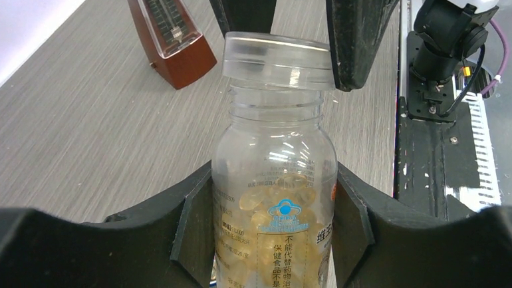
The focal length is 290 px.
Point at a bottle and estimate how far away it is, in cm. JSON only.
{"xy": [274, 157], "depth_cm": 9.7}
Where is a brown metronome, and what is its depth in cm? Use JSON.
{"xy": [179, 52], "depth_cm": 46.0}
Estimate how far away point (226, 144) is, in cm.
10.4
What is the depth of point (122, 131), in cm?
46.1
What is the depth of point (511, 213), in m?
0.034
